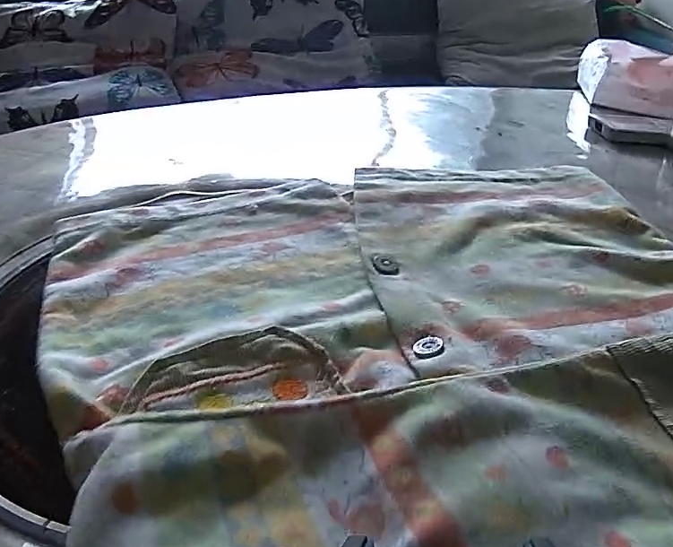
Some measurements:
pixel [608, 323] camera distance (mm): 285
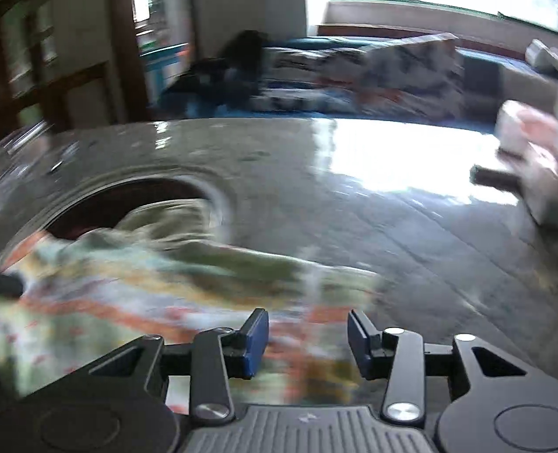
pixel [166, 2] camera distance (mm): 3381
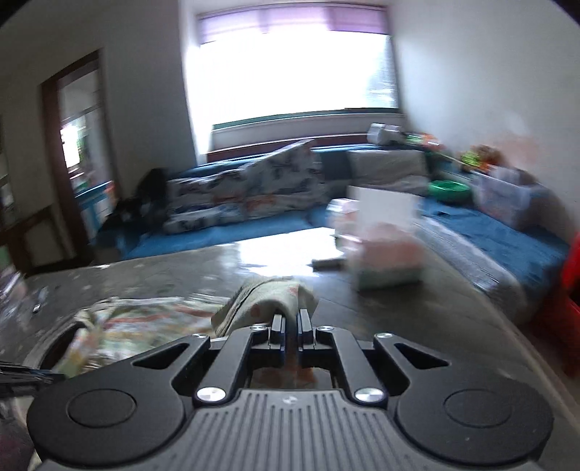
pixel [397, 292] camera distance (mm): 389
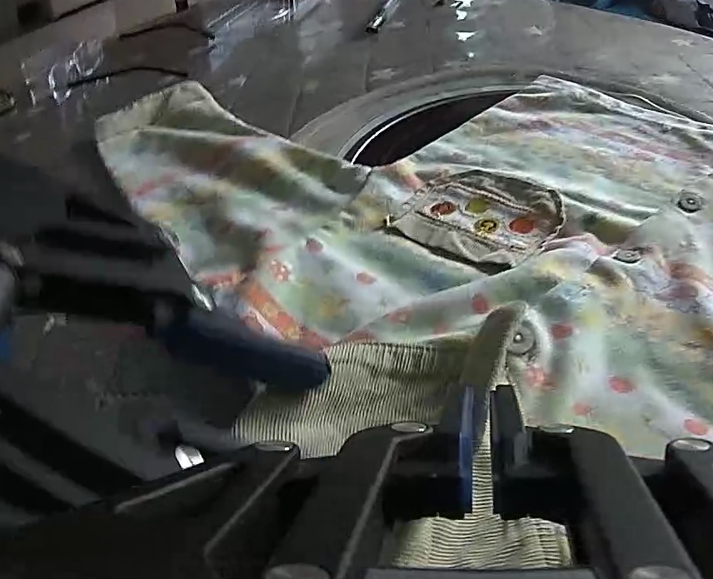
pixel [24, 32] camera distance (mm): 3837
